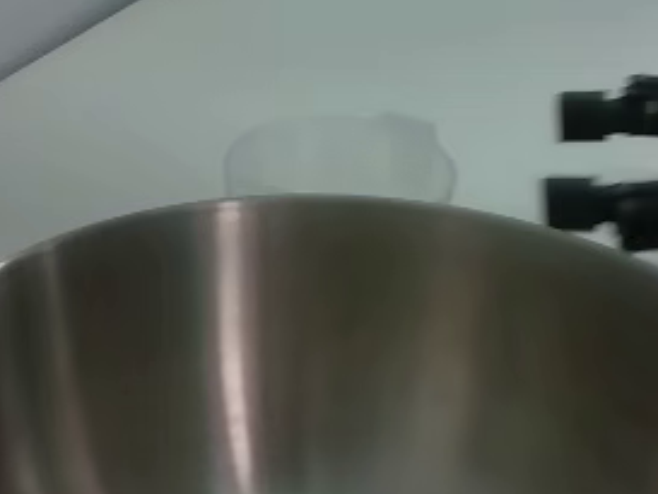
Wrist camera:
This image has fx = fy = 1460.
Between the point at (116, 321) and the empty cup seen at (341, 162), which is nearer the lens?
point at (116, 321)
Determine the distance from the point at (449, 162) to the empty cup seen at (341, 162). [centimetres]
4.5
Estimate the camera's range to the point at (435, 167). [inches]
24.2
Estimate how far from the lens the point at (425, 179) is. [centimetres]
60.3
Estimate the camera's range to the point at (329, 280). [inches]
15.8
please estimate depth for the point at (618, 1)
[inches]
31.4
